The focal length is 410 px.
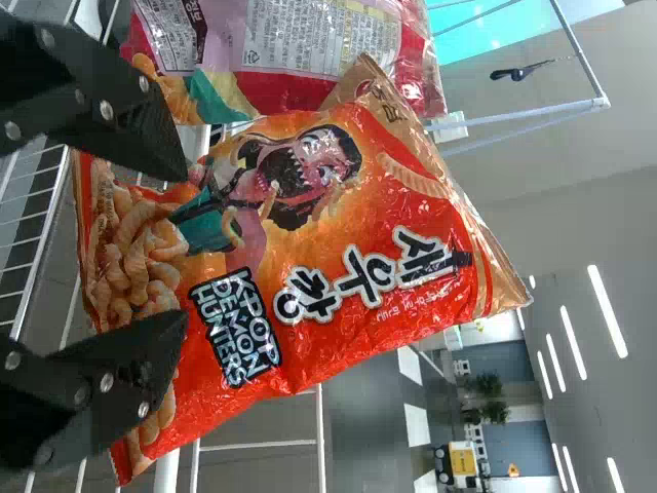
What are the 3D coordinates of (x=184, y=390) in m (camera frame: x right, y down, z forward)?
(-0.069, 0.068, 0.186)

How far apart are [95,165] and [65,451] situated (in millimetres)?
161

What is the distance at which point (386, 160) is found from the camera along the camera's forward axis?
20.2cm

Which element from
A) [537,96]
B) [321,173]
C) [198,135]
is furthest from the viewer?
[537,96]

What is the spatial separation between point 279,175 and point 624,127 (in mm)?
1421

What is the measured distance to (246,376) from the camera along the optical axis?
7.61 inches

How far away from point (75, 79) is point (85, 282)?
130mm

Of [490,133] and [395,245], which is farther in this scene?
[490,133]

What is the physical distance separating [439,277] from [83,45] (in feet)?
0.551

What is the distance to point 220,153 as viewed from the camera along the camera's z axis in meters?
0.204

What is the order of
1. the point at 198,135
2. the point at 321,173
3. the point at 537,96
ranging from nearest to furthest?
1. the point at 321,173
2. the point at 198,135
3. the point at 537,96

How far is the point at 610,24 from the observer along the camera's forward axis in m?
1.354

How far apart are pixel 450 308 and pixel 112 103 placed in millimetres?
168

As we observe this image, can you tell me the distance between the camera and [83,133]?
12.5cm

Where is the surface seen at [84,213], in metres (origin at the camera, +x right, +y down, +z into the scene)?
(-0.130, -0.016, 0.210)

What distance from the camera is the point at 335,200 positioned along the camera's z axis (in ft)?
0.647

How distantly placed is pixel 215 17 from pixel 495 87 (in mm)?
1426

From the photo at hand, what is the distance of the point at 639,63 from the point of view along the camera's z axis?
50.28 inches

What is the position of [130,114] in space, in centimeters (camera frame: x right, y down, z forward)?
(-6.8, -4.3, 13.4)

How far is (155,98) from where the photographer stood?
0.475ft

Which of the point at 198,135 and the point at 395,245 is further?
the point at 198,135

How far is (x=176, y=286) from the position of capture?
196 mm

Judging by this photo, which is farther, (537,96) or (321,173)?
(537,96)
